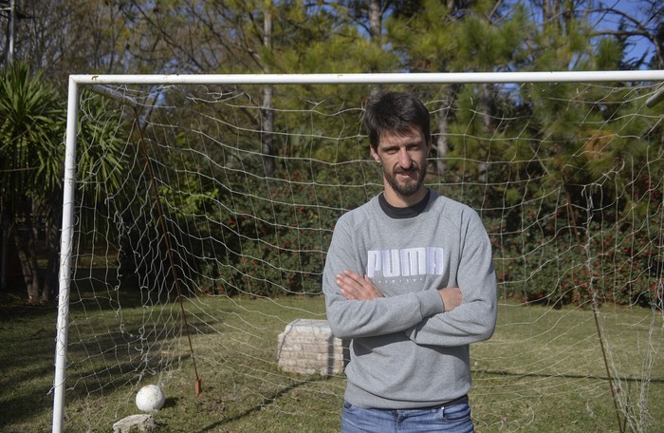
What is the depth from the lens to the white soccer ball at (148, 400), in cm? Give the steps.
Edges: (135, 398), (165, 398)
Physical size parallel to the image plane ~ 20.6 cm
Apparent size = 165 - 135 = 30 px
Focal length ~ 600 px
Depth = focal length * physical size / apparent size = 600 * 20.6 / 30 = 412.0 cm
